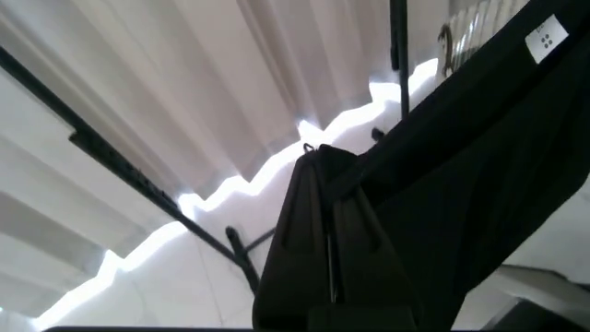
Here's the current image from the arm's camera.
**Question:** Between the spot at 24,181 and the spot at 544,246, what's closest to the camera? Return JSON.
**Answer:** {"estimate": "spot at 544,246"}

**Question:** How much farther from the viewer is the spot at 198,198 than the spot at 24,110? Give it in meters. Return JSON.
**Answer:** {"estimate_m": 0.418}

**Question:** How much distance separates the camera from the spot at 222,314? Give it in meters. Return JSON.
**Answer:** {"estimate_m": 1.009}

